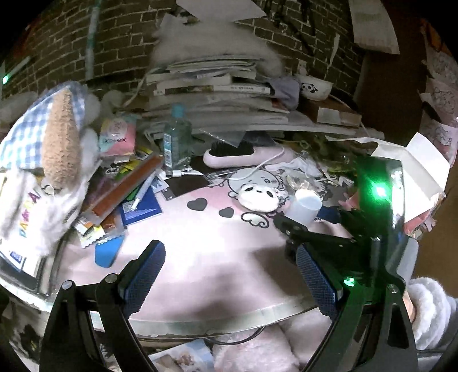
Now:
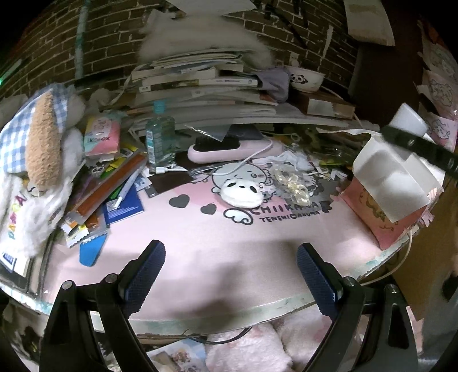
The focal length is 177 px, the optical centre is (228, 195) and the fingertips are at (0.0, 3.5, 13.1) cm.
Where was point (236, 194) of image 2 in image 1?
[253, 198]
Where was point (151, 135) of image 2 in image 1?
[169, 138]
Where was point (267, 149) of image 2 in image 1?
[279, 156]
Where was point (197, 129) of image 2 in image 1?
[213, 134]
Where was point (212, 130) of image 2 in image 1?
[227, 136]
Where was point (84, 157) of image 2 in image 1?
[100, 157]
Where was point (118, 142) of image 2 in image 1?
[134, 144]
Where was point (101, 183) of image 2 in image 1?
[117, 184]
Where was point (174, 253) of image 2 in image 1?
[183, 255]
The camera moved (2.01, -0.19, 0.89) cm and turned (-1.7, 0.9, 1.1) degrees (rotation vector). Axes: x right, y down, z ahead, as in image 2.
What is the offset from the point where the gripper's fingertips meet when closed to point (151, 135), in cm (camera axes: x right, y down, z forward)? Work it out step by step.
Same point in image 1: (169, 138)
Lens distortion: too large to triangulate
Depth by eye ≈ 24.2 cm
Right of the camera ≈ -11.9 cm
Down from the camera ≈ -9.2 cm
Offset = (right, down, depth) − fingertips = (-11.9, -9.2, 24.2) − (0.0, 3.5, 13.1) = (-11.9, -12.7, 11.1) cm
Is that point where the fingertips would close? no
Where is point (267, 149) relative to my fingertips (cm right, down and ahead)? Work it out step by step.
Same point in image 1: (279, 156)
Lens distortion: small
With the camera's turn undone = (279, 156) rotated by (1.7, -0.9, -1.1) degrees = (276, 150)
Shift in x = 276 − 267 = 9 px, too small to triangulate
Depth by eye ≈ 33.7 cm
Right of the camera ≈ 7.7 cm
Down from the camera ≈ -9.0 cm
Offset = (right, down, depth) − fingertips = (7.7, -9.0, 33.7) − (0.0, 3.5, 13.1) = (7.7, -12.5, 20.6) cm
Is that point where the fingertips would close? no
